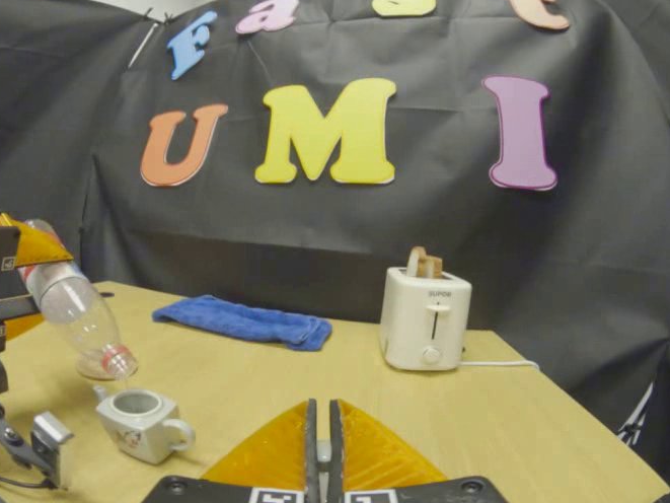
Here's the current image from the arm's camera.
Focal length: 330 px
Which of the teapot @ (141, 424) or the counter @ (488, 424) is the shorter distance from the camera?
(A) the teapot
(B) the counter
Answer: A
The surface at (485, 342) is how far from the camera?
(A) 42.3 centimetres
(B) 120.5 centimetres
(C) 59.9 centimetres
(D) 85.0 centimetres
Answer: C
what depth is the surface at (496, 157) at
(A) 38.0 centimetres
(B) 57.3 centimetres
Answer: B
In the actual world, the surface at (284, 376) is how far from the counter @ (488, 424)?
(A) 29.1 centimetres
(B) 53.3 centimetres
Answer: A
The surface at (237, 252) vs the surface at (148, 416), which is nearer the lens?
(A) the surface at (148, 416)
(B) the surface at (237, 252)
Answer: A
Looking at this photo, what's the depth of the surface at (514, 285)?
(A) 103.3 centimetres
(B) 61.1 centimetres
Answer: B
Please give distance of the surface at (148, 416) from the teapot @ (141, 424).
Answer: 1.2 centimetres
